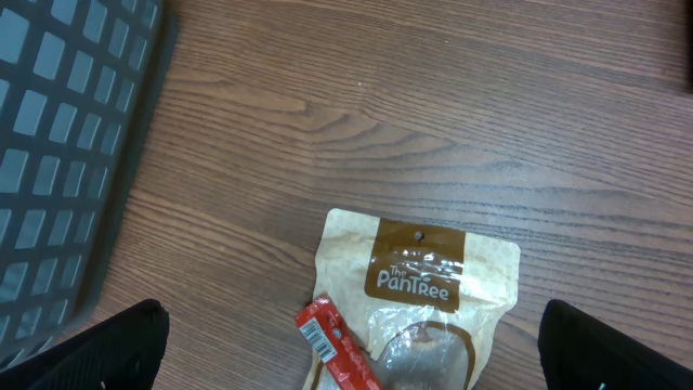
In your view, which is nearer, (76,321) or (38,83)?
(38,83)

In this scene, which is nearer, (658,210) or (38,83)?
(38,83)

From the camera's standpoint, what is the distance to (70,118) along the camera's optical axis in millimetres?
237

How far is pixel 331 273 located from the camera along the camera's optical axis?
0.29 m

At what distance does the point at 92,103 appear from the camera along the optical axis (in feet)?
0.82

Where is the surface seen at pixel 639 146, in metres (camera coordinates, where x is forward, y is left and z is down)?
(0.271, -0.227, -0.038)

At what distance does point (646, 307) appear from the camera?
0.26 metres

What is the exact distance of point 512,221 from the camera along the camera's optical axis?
280mm

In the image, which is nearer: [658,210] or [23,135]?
[23,135]

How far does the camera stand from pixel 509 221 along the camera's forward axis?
28.0 centimetres

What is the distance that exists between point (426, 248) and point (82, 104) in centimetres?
27.3

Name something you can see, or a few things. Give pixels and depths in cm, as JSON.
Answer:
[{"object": "beige PanTree snack bag", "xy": [417, 275], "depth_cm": 27.7}, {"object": "grey basket", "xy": [65, 142], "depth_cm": 23.8}]

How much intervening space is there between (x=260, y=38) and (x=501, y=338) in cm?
33.2

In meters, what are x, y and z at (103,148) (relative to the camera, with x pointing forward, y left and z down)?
(0.274, 0.192, -0.037)

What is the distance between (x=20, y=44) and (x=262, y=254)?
0.676 feet

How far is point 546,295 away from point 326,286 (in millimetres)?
173

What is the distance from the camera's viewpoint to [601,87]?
0.28m

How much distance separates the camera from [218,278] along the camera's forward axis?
31.1 cm
